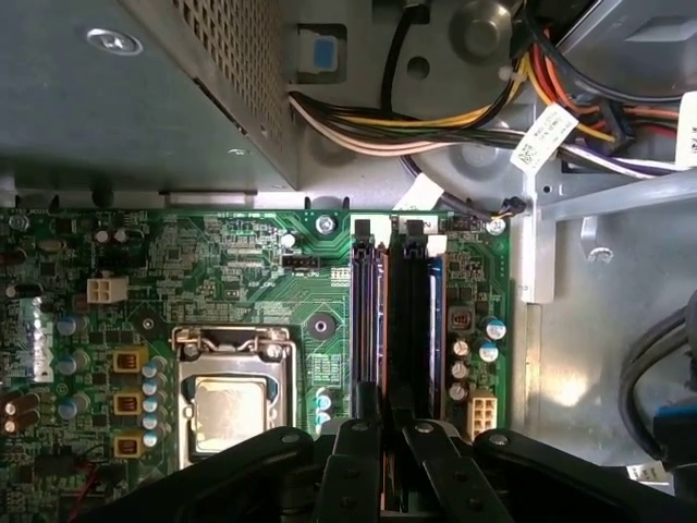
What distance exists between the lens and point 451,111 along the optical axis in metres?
0.190

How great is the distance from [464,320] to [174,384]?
0.411 ft

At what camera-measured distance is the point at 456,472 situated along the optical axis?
0.300ft

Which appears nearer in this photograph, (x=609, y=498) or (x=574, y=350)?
(x=609, y=498)

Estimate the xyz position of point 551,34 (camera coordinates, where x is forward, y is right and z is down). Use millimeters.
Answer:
(136, 64, -74)

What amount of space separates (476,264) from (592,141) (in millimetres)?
66

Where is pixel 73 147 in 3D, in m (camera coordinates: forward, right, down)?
(0.112, -0.073, -0.031)

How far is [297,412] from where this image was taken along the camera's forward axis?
0.184m

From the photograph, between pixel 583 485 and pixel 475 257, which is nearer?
pixel 583 485

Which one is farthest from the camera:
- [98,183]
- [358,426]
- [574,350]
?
[574,350]

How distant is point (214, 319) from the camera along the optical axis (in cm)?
18.5

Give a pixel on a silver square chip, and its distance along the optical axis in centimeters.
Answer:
(225, 409), 18.2 centimeters

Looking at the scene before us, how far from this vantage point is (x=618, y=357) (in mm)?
201

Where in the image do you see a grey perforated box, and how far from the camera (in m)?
(131,98), 0.075 m

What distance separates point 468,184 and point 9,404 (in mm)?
217

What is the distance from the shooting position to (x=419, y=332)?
0.157 metres

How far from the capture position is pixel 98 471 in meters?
0.187

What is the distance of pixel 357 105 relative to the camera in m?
0.190

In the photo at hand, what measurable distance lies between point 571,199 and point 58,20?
15.8cm
